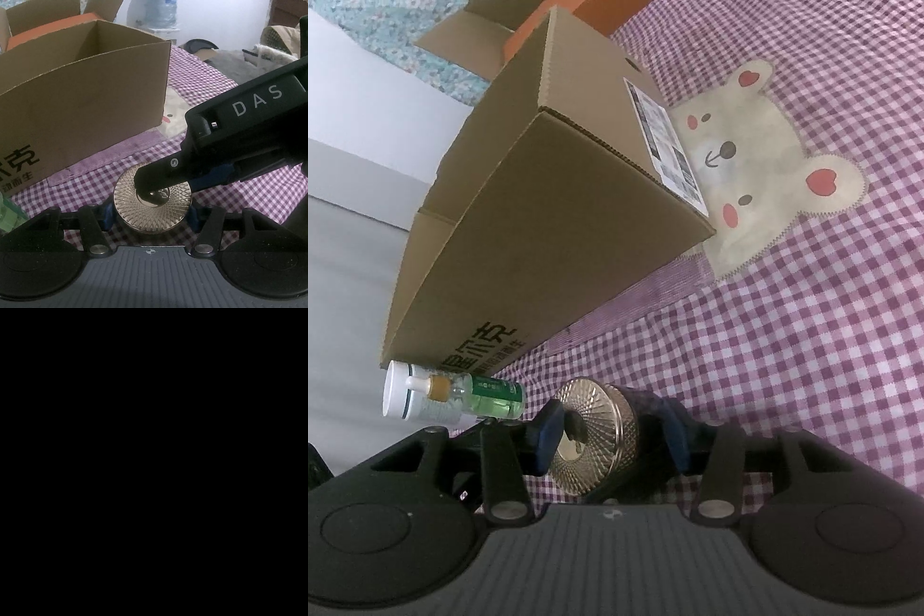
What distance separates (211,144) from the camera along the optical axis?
0.064 metres

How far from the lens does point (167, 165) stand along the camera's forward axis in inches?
3.82

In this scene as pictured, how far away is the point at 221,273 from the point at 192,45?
70.91 inches

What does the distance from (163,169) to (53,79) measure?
0.098 meters

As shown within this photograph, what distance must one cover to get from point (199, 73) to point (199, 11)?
5.193 ft

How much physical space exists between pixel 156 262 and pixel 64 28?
33.1 cm

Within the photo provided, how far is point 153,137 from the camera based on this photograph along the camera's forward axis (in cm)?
20.6

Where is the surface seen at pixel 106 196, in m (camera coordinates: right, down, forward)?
(-0.044, 0.039, 0.157)

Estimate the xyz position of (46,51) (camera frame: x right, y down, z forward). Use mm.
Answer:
(-181, -175, 223)

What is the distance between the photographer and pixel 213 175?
127mm

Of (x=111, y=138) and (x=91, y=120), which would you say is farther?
(x=111, y=138)

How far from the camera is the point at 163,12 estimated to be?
0.975 m

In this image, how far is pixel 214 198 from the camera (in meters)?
0.161

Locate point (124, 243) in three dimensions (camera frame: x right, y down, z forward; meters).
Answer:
(-0.024, 0.073, 0.130)

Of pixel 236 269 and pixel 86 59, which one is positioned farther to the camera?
pixel 86 59

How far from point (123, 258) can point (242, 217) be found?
0.219 feet

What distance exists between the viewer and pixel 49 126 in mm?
128

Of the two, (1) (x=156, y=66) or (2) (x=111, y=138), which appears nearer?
(1) (x=156, y=66)

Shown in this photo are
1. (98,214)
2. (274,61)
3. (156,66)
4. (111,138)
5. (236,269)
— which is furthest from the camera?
(274,61)

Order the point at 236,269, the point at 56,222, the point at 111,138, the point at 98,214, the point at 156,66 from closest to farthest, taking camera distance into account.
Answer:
the point at 236,269
the point at 56,222
the point at 98,214
the point at 156,66
the point at 111,138

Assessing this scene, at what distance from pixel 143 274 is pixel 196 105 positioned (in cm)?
24.3

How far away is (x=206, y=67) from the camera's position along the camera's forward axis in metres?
0.344

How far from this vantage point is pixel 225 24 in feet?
4.945
